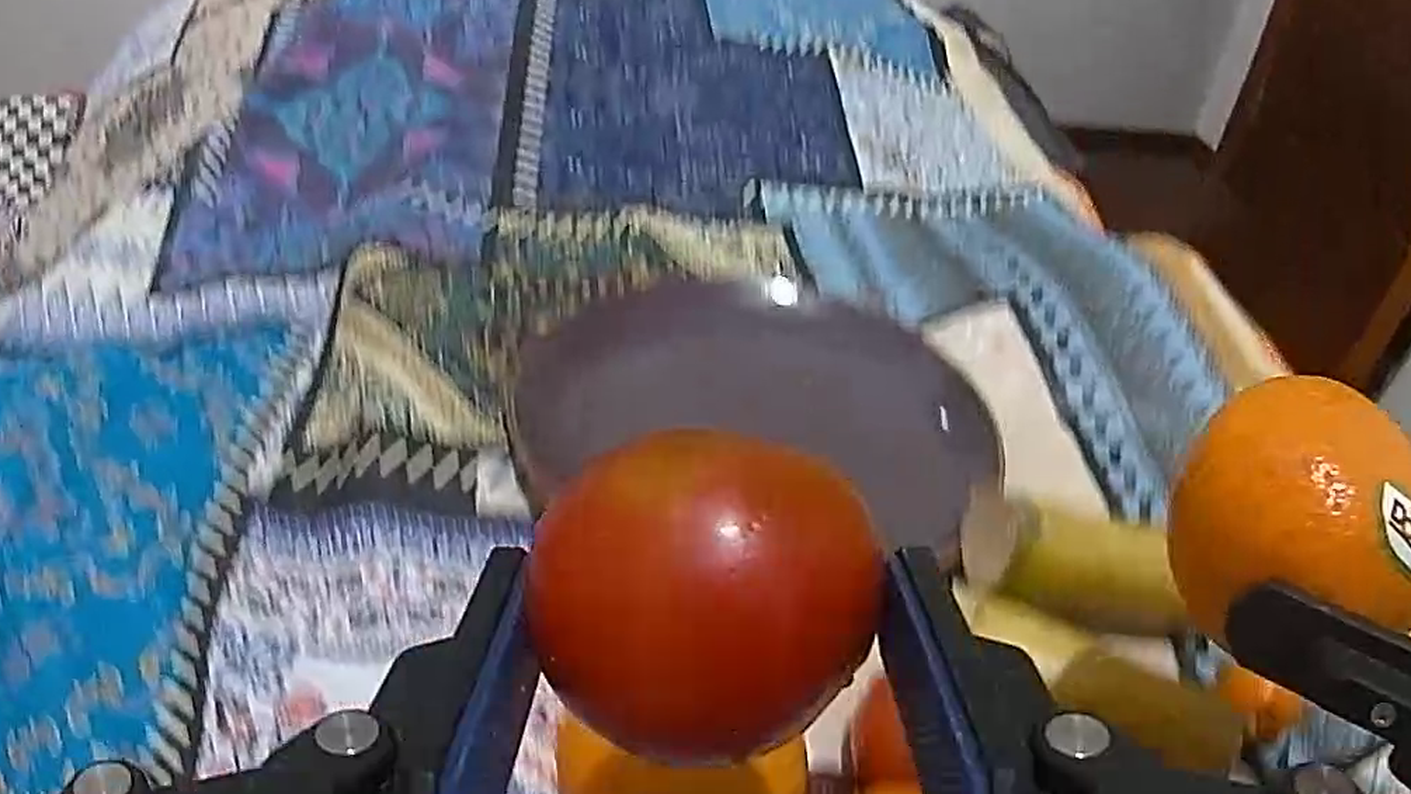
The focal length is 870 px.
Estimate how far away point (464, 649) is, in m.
0.089
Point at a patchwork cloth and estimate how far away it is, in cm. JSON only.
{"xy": [141, 453], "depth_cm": 29.1}
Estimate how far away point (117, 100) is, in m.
0.547
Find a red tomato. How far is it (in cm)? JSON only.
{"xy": [711, 574], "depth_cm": 9.6}
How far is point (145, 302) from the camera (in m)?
0.384
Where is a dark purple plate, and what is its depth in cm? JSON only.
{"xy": [757, 359], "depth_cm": 37.9}
